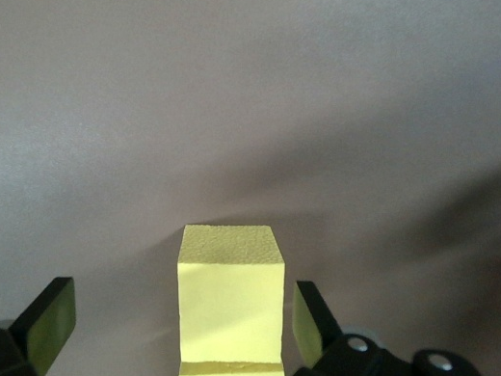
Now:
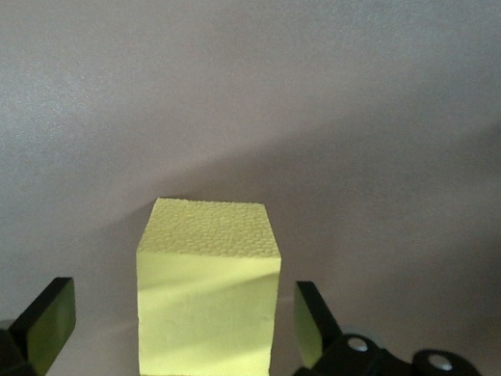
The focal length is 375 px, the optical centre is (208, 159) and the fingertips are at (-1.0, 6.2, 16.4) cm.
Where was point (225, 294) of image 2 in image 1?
[244, 294]
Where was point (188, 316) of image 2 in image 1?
[217, 313]
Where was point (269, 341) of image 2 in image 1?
[279, 332]
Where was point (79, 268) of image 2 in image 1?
[120, 286]
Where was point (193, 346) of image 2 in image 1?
[221, 337]
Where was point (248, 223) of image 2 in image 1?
[258, 240]
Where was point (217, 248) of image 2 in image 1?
[236, 258]
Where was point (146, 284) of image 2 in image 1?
[185, 289]
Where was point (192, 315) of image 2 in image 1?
[220, 312]
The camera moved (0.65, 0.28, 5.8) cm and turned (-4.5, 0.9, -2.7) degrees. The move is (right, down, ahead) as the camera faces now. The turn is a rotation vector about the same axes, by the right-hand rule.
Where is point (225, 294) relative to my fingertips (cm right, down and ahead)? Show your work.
Match in image 1: (244, 294)
Lens distortion: small
With the camera's turn undone = (244, 294) rotated by (4.5, -0.9, 2.7) degrees = (232, 263)
Disparity in y = 263 - 294 = -31 px
Pixels from centre = 263 - 159 = 104 px
Depth = (focal length * move down - pixels from centre * move ahead) / disparity = (375 * 0.28 - 104 * 5.8) / (-31) = (105 - 603.2) / (-31) = -498.2 / (-31) = 16.1 cm
Right of the camera = (x - centre x) * depth / focal length = (225 - 208) * 16.1 / 375 = 0.7 cm
Down from the camera = (y - centre y) * depth / focal length = (294 - 159) * 16.1 / 375 = 5.8 cm
Offset = (right, down, depth) - fingertips = (0.7, 5.8, 16.1) - (-1.0, 6.2, 16.4) = (1.7, -0.4, -0.3) cm
Between the fingers? yes
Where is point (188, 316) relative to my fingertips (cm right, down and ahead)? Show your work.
Match in image 1: (217, 313)
Lens distortion: small
With the camera's turn undone = (217, 313) rotated by (4.5, -0.9, 2.7) degrees = (205, 280)
Disparity in y = 280 - 316 = -36 px
Pixels from centre = 280 - 159 = 121 px
Depth = (focal length * move down - pixels from centre * move ahead) / disparity = (375 * 0.28 - 121 * 5.8) / (-36) = (105 - 701.8) / (-36) = -596.8 / (-36) = 16.6 cm
Right of the camera = (x - centre x) * depth / focal length = (188 - 208) * 16.6 / 375 = -0.9 cm
Down from the camera = (y - centre y) * depth / focal length = (316 - 159) * 16.6 / 375 = 6.9 cm
Offset = (right, down, depth) - fingertips = (-0.9, 6.9, 16.6) - (-1.0, 6.2, 16.4) = (0.1, 0.7, 0.2) cm
Between the fingers? yes
